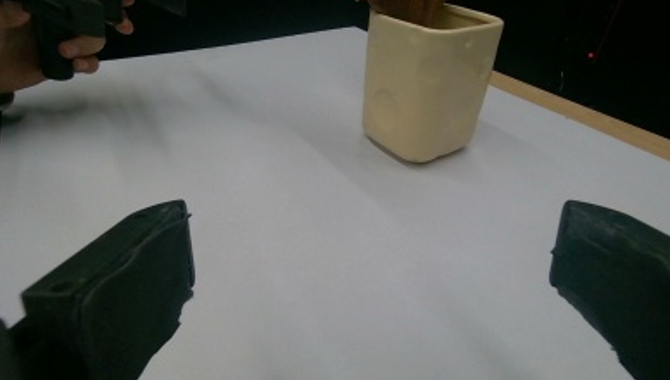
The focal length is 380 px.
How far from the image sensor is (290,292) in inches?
8.36

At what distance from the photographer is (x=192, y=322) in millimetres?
196

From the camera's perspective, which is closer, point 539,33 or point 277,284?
point 277,284

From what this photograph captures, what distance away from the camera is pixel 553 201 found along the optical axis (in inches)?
11.13

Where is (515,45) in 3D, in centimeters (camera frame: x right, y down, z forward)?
(75.2, -60.1, 154.5)

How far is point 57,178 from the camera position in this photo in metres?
0.292

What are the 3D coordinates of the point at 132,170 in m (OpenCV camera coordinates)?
(-0.163, -0.016, 0.303)

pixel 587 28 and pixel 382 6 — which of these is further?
pixel 587 28

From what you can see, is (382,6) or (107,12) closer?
(382,6)

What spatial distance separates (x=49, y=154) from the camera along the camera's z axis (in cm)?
31.7

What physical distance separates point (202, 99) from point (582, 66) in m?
2.013

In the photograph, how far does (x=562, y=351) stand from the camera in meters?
0.186

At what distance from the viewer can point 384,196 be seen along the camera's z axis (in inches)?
11.16

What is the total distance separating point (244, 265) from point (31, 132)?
0.270m

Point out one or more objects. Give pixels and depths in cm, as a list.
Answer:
- cup (427,85): 26.7 cm

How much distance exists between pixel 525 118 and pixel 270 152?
0.896 ft

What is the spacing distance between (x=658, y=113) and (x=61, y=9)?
5.823ft

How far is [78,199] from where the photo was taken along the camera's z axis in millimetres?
273
